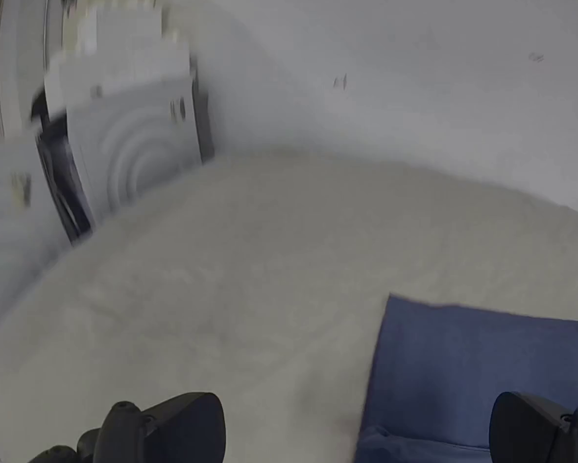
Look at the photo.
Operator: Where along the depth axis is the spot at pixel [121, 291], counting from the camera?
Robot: 44.3 centimetres
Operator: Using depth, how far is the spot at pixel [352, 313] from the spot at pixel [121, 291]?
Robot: 39.9 centimetres
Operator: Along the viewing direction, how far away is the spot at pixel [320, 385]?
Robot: 26.5 centimetres
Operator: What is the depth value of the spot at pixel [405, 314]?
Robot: 32.6 centimetres
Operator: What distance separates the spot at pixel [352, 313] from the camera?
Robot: 34.4 centimetres
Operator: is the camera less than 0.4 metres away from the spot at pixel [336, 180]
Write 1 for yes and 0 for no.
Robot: 0
